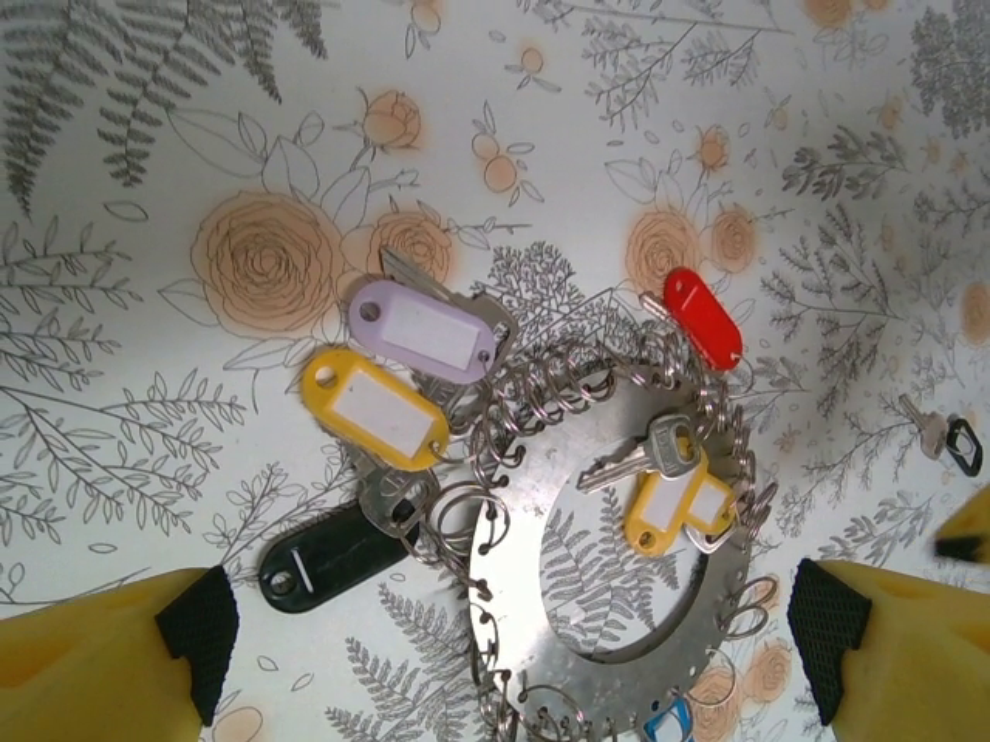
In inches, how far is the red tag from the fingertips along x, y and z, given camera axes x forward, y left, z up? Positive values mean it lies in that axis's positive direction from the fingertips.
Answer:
(5.8, -2.9, 2.5)
